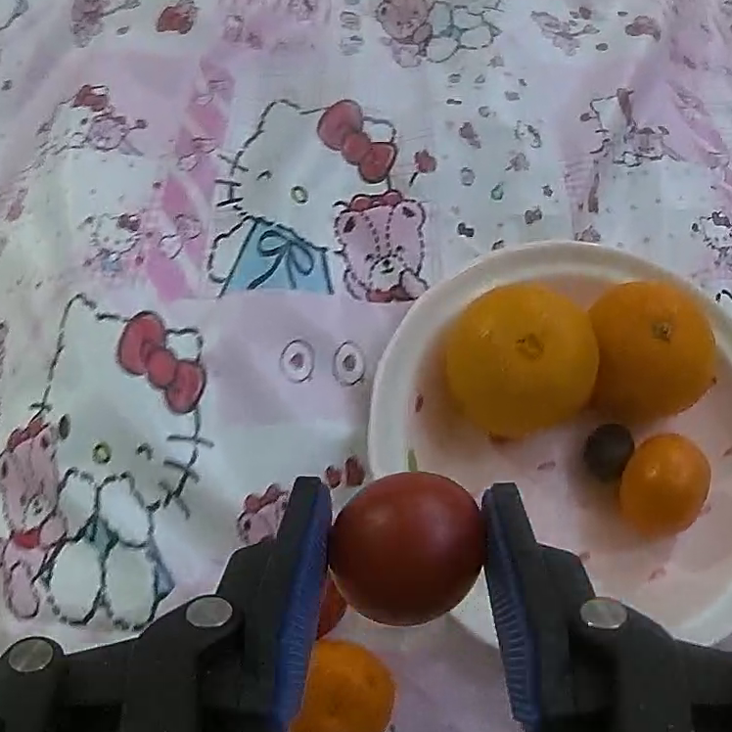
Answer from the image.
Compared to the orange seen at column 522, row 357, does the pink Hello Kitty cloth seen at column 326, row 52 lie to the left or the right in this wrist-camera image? Left
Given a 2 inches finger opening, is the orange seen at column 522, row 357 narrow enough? No
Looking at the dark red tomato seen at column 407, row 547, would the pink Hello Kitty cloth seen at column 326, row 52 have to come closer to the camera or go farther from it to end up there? Closer
